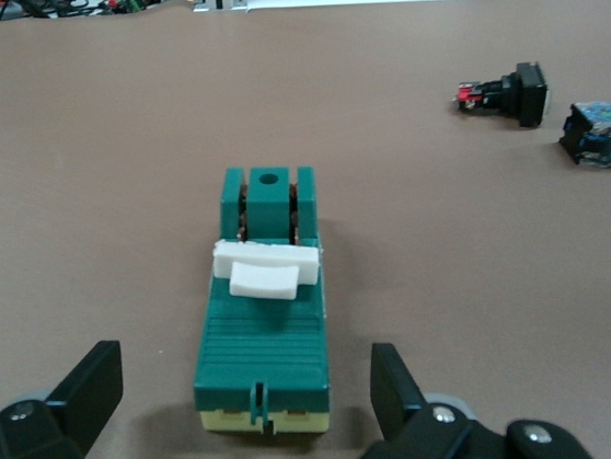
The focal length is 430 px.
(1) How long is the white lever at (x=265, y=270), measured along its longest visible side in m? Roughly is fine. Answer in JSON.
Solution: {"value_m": 0.02}
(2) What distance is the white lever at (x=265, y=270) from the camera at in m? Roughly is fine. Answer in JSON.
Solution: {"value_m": 0.15}
